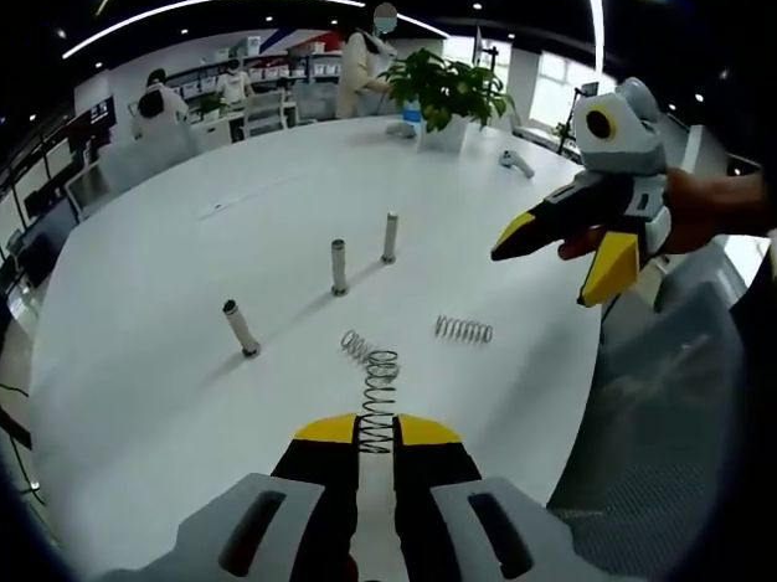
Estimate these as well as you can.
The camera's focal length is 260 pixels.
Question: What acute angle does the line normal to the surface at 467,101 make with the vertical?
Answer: Around 67°.

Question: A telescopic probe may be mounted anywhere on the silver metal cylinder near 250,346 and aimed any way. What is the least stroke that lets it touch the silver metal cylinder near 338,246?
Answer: Around 0.088 m.

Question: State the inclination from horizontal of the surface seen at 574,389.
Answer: Around 0°.

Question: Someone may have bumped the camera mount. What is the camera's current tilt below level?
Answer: Around 45°.

